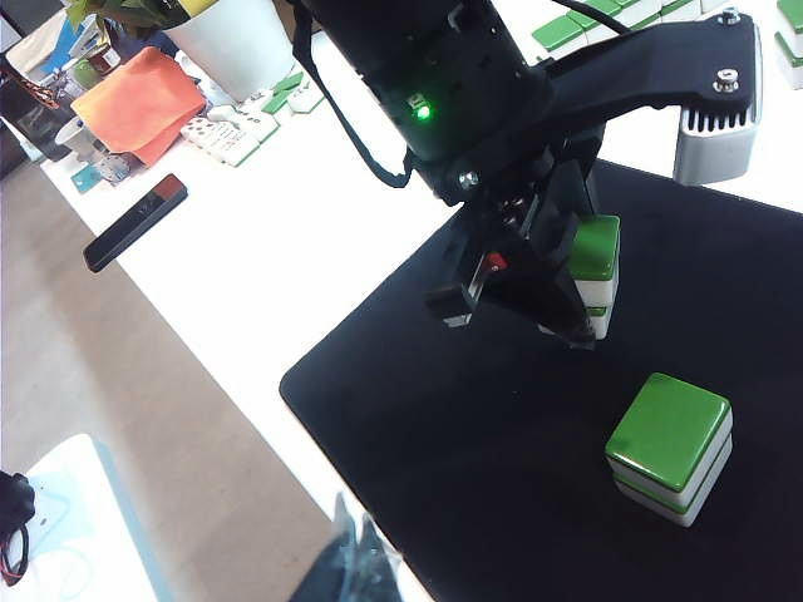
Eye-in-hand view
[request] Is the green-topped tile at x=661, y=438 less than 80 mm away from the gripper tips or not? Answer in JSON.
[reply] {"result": false}
